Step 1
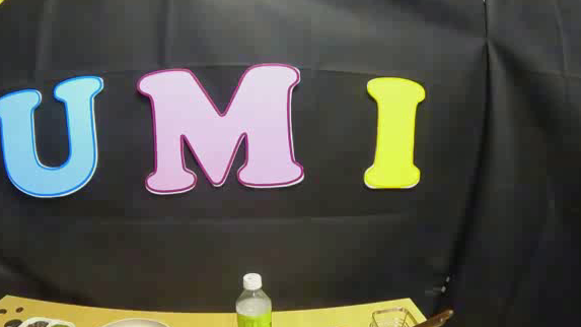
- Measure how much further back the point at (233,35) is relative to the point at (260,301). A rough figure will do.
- around 23 centimeters
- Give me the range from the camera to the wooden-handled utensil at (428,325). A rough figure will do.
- around 46 centimeters
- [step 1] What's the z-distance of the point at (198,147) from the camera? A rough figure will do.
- around 73 centimeters
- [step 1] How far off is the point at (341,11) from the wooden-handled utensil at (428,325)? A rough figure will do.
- around 82 centimeters
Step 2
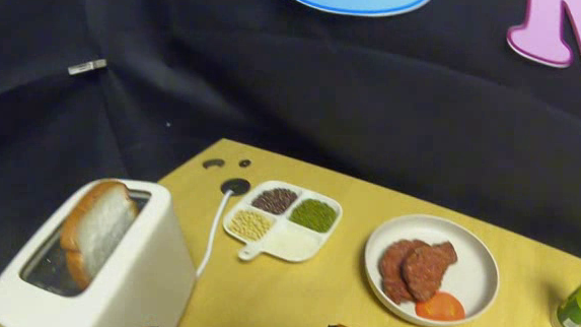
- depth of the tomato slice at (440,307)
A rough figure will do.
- around 36 centimeters
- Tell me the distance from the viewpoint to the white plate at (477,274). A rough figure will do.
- around 41 centimeters
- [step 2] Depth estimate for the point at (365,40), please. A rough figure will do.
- around 53 centimeters
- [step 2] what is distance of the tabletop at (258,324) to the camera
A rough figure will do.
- around 34 centimeters
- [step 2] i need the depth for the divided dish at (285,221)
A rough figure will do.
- around 49 centimeters
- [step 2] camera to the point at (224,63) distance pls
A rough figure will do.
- around 69 centimeters
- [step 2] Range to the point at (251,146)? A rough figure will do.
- around 79 centimeters
